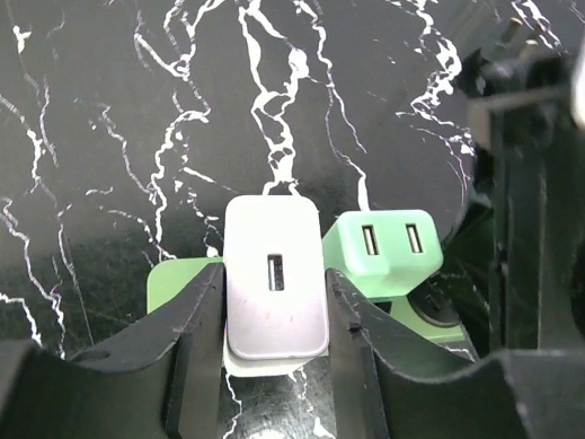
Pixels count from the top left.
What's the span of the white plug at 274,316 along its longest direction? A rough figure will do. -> That's around 53 mm.
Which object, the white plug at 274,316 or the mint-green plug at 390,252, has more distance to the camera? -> The farther one is the mint-green plug.
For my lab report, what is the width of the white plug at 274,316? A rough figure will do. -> About 30 mm, judging by the image.
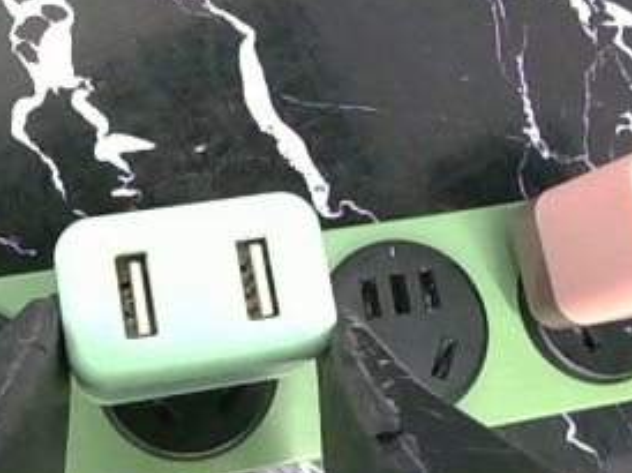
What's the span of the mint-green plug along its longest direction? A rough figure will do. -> That's around 40 mm.
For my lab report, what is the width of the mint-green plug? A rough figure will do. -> About 28 mm, judging by the image.
